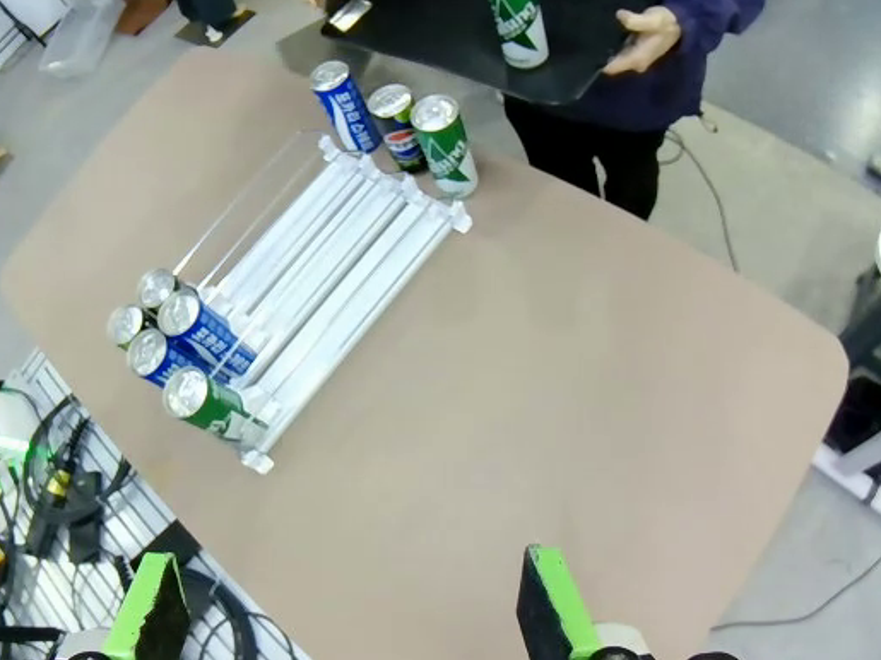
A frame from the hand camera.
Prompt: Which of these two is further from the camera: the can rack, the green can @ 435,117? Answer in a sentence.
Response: Given the can rack and the green can @ 435,117, the farther one from the lens is the can rack.

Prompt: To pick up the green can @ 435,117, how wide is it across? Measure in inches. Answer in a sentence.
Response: Measured across, the green can @ 435,117 comes to 2.0 inches.

